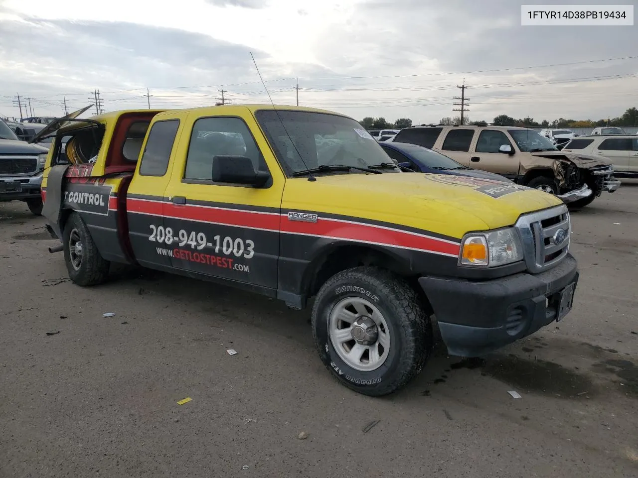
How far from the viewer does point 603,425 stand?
9.72ft

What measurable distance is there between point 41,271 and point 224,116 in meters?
3.88

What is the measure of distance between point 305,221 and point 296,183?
0.30 m

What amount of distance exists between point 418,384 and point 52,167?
527cm

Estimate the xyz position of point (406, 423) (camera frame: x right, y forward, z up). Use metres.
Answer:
(0.53, 2.99, -1.12)

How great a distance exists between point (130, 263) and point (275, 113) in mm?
2298

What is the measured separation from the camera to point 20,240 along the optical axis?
8.30m

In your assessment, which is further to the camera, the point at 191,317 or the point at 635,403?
the point at 191,317

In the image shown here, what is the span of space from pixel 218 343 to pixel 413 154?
5.56 m

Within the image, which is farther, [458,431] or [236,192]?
[236,192]

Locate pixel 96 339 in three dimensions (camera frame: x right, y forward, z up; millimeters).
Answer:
(-1896, 4184, -860)

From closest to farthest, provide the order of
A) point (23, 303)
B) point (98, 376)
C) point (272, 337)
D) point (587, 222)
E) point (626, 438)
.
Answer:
1. point (626, 438)
2. point (98, 376)
3. point (272, 337)
4. point (23, 303)
5. point (587, 222)

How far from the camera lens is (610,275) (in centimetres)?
616

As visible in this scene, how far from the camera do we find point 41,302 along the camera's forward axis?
5.11 metres

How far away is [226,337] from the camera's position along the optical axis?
4254 mm

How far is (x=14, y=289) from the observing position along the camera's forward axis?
218 inches

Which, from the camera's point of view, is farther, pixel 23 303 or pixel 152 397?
pixel 23 303

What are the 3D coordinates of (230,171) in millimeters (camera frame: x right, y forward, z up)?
(-614, 3408, 472)

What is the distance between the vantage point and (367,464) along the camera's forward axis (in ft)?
8.55

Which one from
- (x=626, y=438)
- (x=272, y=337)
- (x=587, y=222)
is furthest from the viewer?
(x=587, y=222)

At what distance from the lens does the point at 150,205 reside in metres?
4.54

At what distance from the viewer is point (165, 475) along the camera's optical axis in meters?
2.51

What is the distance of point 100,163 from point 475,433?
4.38m
